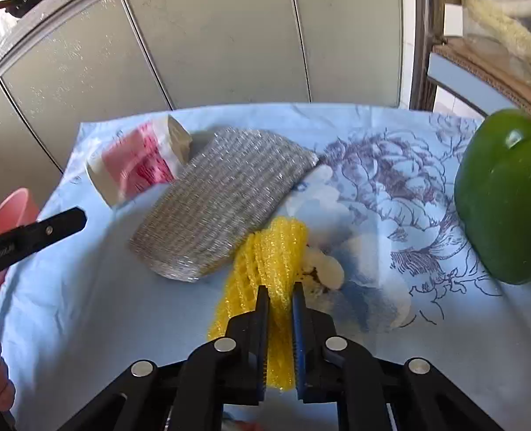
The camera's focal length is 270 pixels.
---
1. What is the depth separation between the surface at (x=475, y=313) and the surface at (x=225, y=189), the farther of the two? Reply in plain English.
That's about 7.7 centimetres.
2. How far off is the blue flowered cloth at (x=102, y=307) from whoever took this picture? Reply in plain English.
The depth is 15.7 centimetres.
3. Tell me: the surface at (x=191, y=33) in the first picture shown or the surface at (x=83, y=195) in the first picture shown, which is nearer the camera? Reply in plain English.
The surface at (x=83, y=195) in the first picture shown is in front.
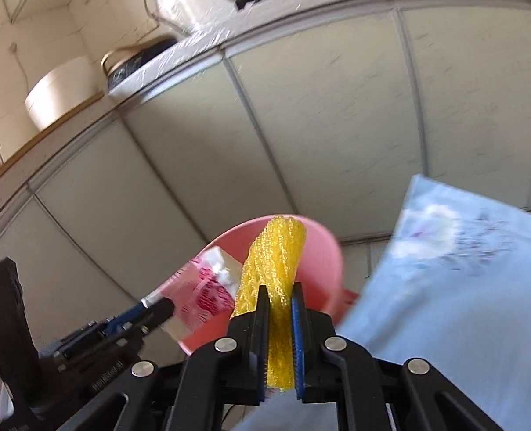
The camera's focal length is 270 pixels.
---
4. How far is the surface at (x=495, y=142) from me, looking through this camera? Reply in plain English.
Depth: 49.7 centimetres.
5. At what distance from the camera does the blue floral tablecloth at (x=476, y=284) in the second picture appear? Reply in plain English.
Approximately 18.8 centimetres.
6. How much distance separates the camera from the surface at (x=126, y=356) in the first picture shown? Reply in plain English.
Estimated at 13.2 centimetres.
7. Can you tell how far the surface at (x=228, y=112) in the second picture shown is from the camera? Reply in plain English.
64.7 centimetres or so.
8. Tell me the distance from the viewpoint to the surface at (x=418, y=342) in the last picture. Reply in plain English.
It's roughly 18.4 centimetres from the lens.
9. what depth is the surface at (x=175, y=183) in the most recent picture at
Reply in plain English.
It's 84.9 centimetres away.
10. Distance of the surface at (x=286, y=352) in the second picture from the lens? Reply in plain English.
Somewhere near 10.1 centimetres.
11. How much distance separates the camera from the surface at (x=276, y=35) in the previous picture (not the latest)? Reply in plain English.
About 60.3 centimetres from the camera.
